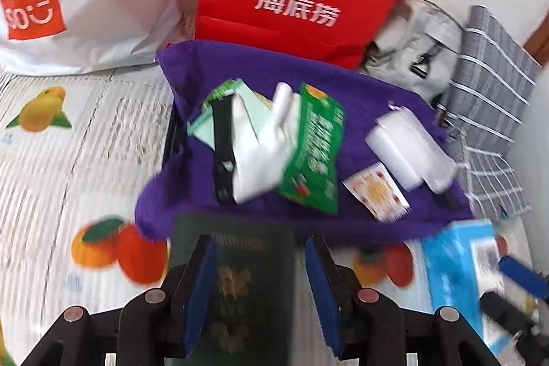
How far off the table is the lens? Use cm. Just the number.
22.4

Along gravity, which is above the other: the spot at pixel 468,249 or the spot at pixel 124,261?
spot at pixel 468,249

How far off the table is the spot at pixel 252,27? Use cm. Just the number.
4.8

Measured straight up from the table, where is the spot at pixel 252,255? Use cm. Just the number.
6.3

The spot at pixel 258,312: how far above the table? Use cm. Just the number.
6.3

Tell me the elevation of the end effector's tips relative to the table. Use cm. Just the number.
9.8

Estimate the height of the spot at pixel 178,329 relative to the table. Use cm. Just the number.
14.0

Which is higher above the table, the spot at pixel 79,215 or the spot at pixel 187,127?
spot at pixel 187,127

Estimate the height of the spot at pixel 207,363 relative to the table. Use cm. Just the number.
6.3

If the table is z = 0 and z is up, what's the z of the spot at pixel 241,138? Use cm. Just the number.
4.1

